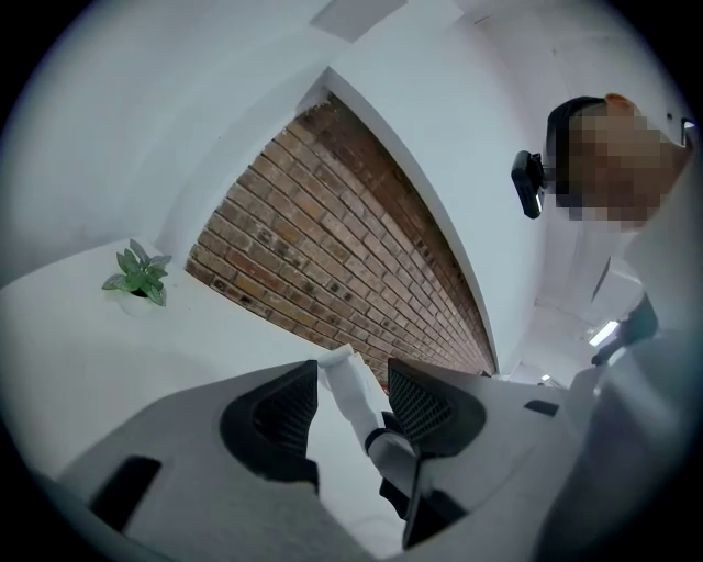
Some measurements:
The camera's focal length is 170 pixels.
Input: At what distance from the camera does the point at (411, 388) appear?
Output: Depth: 69mm.
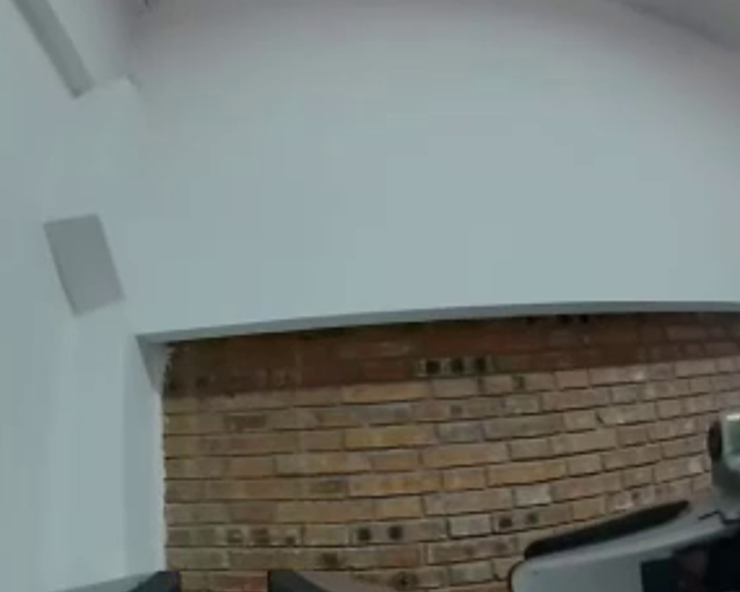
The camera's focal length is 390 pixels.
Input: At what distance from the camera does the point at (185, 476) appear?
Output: Depth: 820mm.
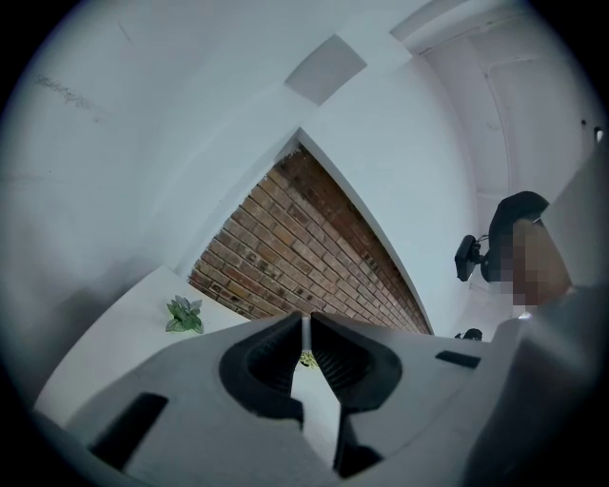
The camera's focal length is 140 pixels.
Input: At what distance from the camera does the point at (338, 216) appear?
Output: Depth: 718mm.
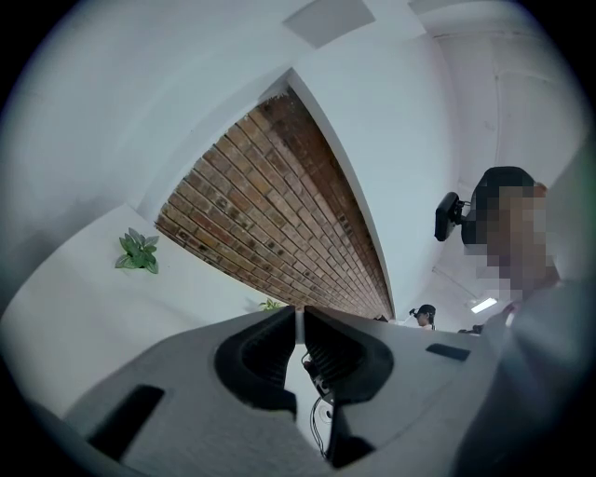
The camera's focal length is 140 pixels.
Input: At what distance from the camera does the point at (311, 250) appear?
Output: Depth: 861mm.
